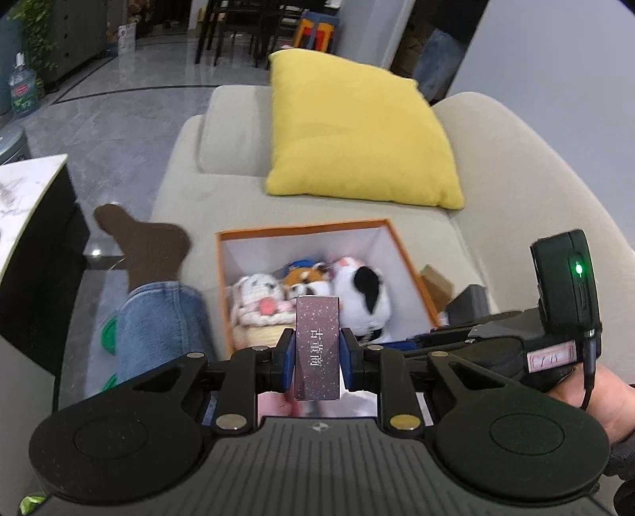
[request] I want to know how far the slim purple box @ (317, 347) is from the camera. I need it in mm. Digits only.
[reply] 131
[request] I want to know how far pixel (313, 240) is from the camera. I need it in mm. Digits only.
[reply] 351
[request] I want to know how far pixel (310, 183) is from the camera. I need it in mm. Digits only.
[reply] 529
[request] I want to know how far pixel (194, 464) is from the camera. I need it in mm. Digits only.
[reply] 42
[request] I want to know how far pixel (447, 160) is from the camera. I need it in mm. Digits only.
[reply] 595
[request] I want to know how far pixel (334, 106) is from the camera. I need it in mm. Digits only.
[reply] 515
